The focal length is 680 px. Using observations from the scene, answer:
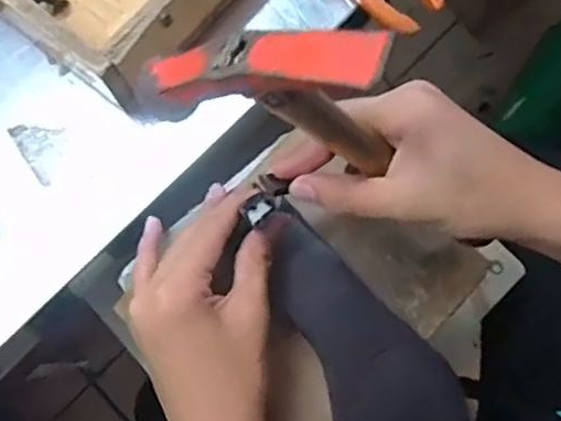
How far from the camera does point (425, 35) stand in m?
1.316

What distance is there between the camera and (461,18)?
1293 mm

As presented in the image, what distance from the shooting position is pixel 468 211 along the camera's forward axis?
1.078 feet

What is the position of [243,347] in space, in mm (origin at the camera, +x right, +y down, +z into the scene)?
(-19, 70, 353)

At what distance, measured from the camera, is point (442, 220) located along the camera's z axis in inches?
13.03

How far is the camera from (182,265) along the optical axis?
352 millimetres

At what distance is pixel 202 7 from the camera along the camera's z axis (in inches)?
18.63

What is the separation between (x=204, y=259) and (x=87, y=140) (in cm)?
17.7

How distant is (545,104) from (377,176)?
1079 mm

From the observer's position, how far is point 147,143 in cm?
48.0

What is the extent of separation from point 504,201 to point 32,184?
321 mm

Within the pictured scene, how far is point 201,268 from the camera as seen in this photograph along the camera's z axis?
0.355 m

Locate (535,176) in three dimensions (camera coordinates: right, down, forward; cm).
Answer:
(12.7, -1.7, 33.5)

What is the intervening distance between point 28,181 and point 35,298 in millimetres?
81

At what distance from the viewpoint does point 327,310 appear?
0.402 meters

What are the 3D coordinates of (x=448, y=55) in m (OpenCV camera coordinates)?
(0.328, -0.303, 1.303)
